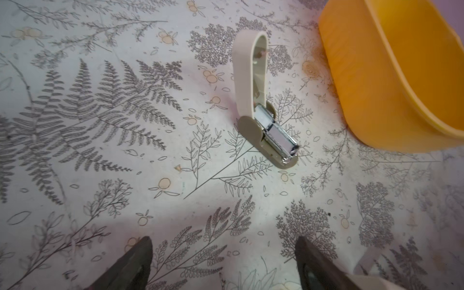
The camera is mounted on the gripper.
Lining my fingers up with the yellow bowl @ (395, 110) takes a sideways move of 160mm right.
Projected onto the approach axis, the distance from the fingertips to the yellow bowl @ (395, 110) comes to 87mm.
In my own camera frame, to point at the yellow bowl @ (395, 110) I have to go up.
